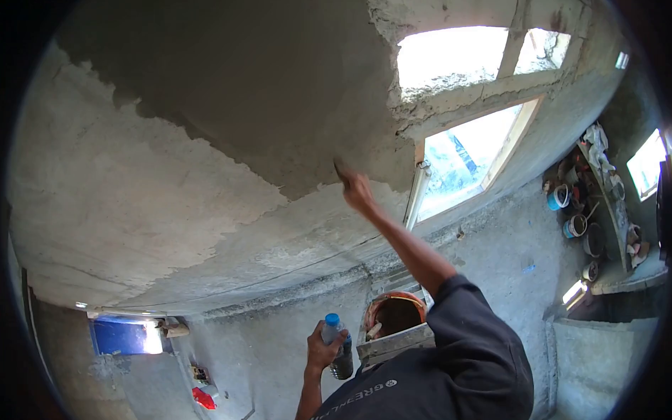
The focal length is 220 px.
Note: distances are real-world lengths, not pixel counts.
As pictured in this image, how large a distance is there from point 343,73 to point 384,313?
104.2 centimetres

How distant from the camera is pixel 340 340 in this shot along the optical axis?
423 mm

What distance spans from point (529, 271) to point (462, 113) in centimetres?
263.9

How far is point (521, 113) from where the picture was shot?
2.349 ft

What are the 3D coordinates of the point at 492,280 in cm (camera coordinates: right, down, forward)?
(184.5, 83.6, 200.1)

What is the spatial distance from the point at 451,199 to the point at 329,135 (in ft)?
5.099

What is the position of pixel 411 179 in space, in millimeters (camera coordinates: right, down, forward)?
(322, -131, 897)

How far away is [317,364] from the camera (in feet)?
1.295

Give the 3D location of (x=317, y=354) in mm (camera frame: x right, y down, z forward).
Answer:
(-43, 318, 405)

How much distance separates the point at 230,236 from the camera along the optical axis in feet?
2.702

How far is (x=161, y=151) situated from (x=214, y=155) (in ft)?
0.436

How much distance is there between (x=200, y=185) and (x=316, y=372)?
540mm

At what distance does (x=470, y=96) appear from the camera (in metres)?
0.507

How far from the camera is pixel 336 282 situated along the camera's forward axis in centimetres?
257.6

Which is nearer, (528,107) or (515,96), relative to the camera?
(515,96)

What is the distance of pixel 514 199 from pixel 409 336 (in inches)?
102.62

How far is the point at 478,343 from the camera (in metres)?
0.192

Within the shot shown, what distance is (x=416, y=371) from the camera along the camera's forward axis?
0.266 m

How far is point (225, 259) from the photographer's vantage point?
1.017 meters
